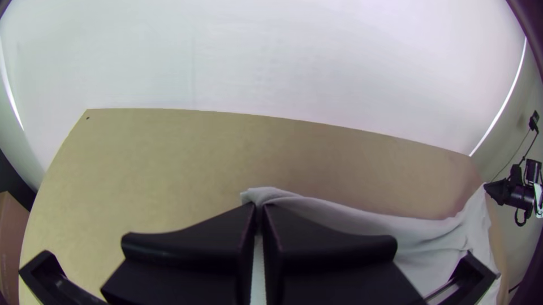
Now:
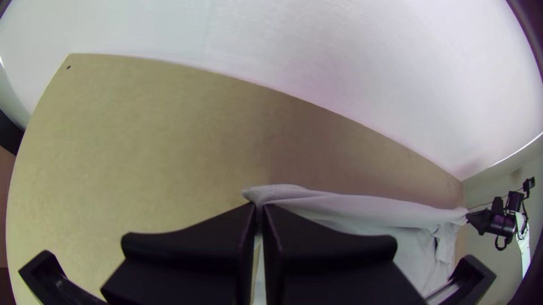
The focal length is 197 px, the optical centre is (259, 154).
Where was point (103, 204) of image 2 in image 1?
[117, 201]
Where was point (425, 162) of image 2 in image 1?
[411, 143]
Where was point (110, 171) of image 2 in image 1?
[124, 179]
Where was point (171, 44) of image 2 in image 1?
[164, 93]
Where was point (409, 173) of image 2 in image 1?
[394, 154]
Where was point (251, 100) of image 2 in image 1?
[228, 122]
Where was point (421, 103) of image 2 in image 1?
[375, 86]
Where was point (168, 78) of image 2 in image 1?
[165, 118]
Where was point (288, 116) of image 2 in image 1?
[259, 128]
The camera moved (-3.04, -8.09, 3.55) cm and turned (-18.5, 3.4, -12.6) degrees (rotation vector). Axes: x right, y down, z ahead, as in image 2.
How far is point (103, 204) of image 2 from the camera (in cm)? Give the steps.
Match in image 1: (117, 201)
Lens distortion: too large to triangulate
Depth by eye: about 12.5 cm
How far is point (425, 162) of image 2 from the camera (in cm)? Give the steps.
Match in image 1: (411, 143)
Lens distortion: too large to triangulate
Depth by eye: about 31.6 cm
